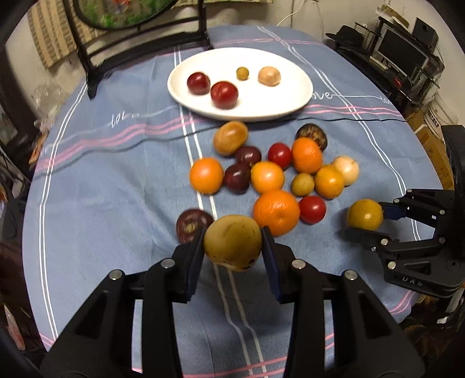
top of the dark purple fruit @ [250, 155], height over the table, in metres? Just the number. 0.017
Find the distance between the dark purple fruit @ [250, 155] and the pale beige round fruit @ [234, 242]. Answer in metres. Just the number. 0.124
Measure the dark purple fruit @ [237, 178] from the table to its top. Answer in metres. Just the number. 0.019
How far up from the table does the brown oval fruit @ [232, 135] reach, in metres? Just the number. 0.032
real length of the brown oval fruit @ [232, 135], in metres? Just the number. 0.046
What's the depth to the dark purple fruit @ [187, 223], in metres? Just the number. 0.168
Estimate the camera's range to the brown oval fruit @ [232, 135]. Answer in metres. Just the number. 0.197
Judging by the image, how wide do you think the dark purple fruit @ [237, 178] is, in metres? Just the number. 0.028
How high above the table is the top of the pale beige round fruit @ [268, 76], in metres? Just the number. 0.031
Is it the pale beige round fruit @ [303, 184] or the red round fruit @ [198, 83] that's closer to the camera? pale beige round fruit
